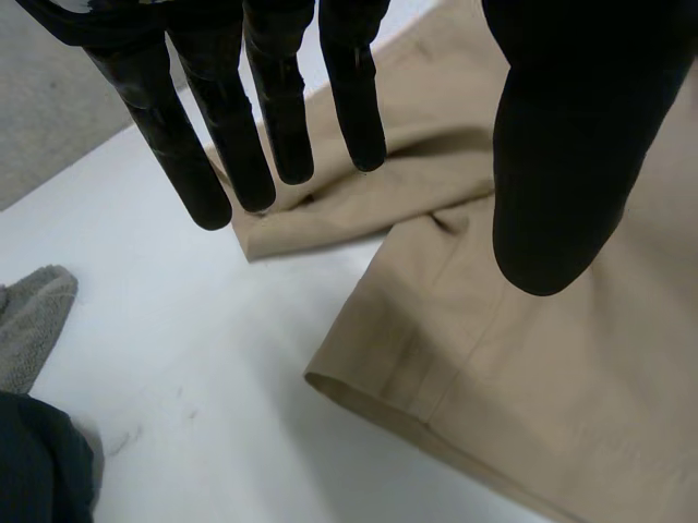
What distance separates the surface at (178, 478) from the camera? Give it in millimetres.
~246 millimetres
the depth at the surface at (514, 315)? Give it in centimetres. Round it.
~23 centimetres
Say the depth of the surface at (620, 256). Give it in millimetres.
~225 millimetres
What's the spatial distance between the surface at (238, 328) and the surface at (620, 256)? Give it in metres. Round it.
~0.24 metres
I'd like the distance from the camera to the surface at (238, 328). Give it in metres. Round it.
~0.30 metres
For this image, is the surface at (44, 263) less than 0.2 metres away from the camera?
no
